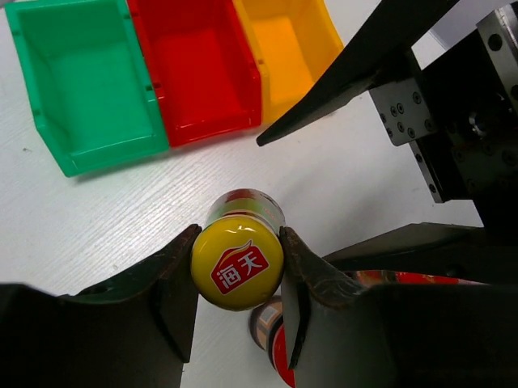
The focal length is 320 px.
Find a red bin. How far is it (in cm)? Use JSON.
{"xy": [204, 73], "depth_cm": 43.8}
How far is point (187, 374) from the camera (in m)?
0.369
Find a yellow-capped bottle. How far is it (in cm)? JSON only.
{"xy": [238, 259], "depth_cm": 10.8}
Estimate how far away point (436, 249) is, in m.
0.144
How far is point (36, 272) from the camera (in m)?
0.357
